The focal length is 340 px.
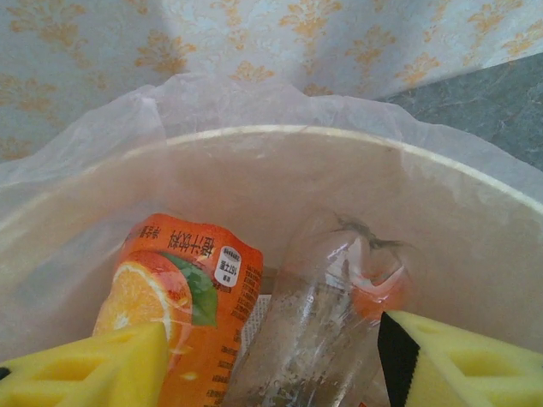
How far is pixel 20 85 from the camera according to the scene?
0.307 meters

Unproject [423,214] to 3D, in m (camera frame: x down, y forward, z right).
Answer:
(0.004, 0.119, 0.054)

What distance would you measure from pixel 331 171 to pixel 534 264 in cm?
6.9

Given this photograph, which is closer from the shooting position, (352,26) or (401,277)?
(401,277)

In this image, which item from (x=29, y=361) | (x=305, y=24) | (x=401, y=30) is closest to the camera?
(x=29, y=361)

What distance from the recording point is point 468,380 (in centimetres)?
5.8

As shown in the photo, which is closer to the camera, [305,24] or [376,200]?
[376,200]

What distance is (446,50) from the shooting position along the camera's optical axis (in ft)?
1.352

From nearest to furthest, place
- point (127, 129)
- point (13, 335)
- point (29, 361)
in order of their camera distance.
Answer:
point (29, 361) → point (127, 129) → point (13, 335)

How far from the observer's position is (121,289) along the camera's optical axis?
0.410 feet

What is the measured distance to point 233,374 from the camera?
0.481 feet

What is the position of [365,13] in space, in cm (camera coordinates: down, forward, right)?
(-18.8, 33.2, 9.3)

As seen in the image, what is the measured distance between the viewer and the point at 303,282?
0.141m

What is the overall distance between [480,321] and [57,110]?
0.398 m

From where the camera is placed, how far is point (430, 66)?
1.416 ft

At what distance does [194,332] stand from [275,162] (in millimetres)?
67

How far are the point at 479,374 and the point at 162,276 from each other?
9.9 cm

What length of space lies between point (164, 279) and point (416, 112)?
428 millimetres

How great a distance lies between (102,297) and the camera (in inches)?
6.65

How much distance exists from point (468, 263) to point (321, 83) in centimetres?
33.0

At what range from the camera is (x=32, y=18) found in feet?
0.844

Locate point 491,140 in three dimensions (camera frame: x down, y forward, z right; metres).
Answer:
(-0.079, 0.425, 0.277)
